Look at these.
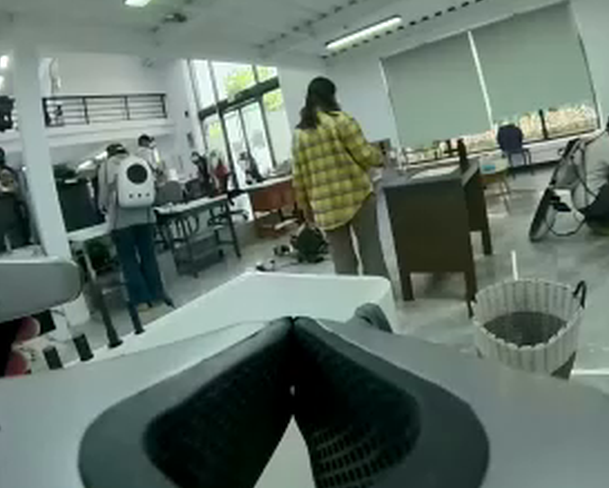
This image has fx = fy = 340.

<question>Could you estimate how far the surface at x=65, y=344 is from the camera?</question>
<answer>About 2.33 m from the camera.</answer>
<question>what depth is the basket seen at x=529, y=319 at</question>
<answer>Estimated at 1.22 m.</answer>
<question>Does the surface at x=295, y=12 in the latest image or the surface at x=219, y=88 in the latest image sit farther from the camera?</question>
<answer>I think the surface at x=219, y=88 in the latest image.</answer>
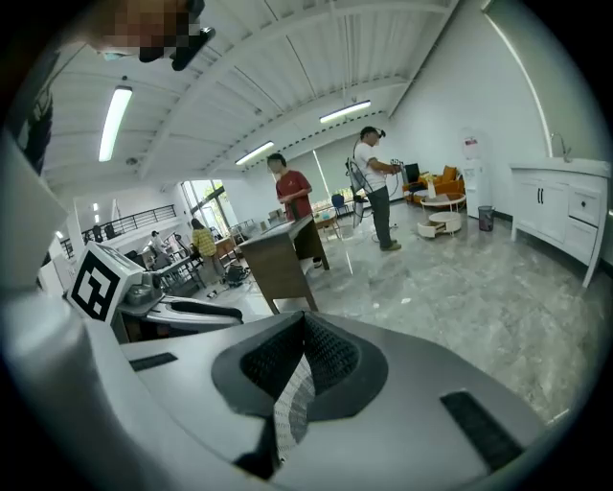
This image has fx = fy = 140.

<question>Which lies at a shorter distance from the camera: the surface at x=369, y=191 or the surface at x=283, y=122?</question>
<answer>The surface at x=369, y=191 is nearer the lens.</answer>
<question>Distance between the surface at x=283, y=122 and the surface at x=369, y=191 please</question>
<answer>Roughly 2.55 m.</answer>
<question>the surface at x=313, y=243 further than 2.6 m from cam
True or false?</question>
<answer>False</answer>
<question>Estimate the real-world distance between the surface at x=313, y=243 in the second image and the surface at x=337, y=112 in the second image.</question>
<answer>Around 2.87 m, point to point.</answer>
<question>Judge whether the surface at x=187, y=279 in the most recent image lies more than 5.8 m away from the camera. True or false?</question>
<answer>False</answer>
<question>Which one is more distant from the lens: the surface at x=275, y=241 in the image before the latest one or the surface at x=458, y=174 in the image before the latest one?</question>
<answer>I think the surface at x=275, y=241 in the image before the latest one.</answer>
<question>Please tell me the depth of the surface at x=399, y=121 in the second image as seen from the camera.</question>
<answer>Depth: 2.87 m.</answer>
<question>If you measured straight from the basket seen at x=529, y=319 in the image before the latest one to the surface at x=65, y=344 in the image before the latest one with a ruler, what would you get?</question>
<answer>Somewhere around 2.94 m.</answer>
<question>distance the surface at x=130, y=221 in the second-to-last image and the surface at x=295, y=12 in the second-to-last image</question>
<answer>I'd say 3.20 m.</answer>
